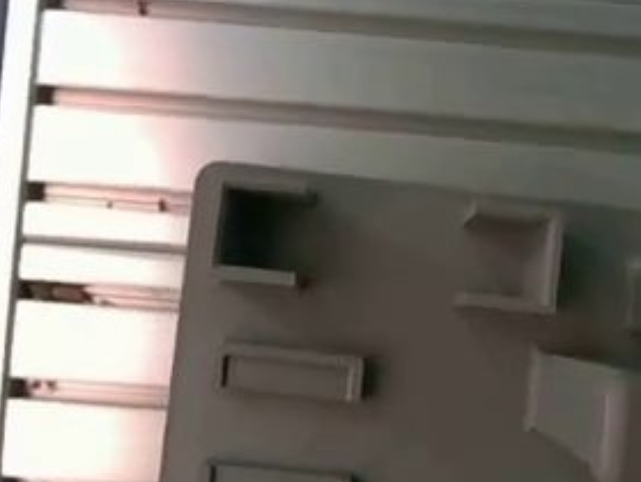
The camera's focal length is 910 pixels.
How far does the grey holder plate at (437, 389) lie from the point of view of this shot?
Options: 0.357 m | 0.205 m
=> 0.357 m
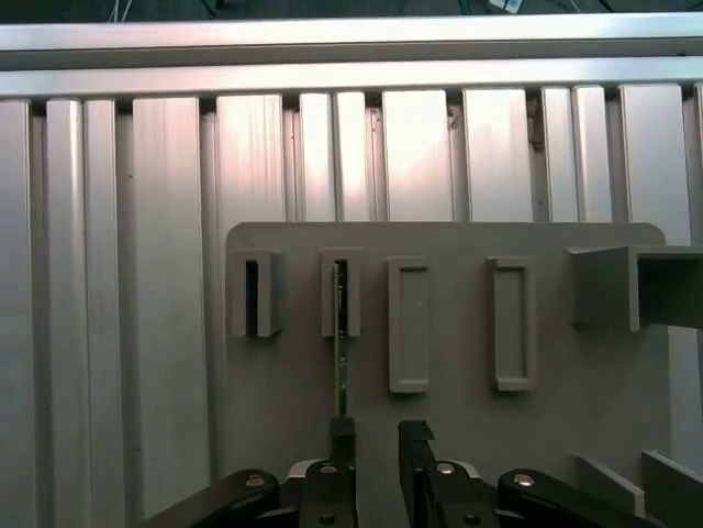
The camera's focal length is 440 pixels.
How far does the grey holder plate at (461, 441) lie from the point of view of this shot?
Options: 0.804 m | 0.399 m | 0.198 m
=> 0.198 m
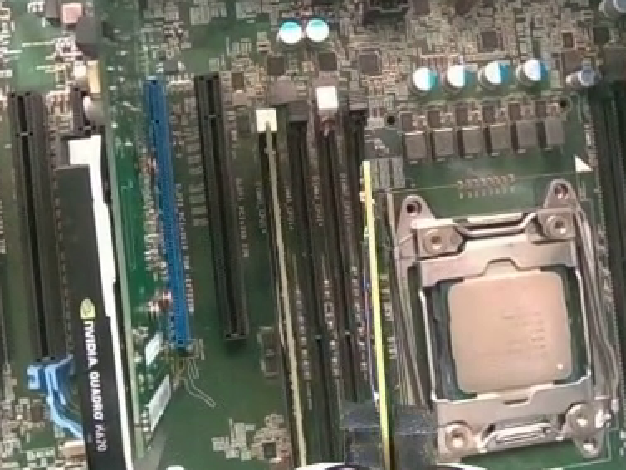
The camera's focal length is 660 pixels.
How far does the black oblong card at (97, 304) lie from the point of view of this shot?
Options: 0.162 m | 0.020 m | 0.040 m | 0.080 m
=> 0.162 m
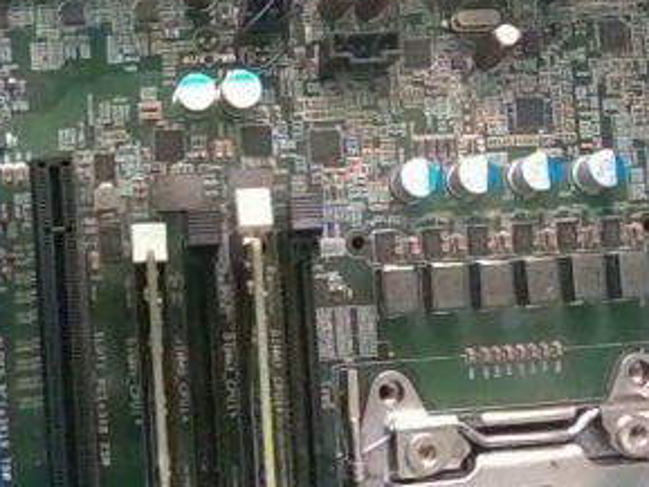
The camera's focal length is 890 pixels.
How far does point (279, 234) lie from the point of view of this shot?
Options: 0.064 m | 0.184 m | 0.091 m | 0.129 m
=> 0.184 m
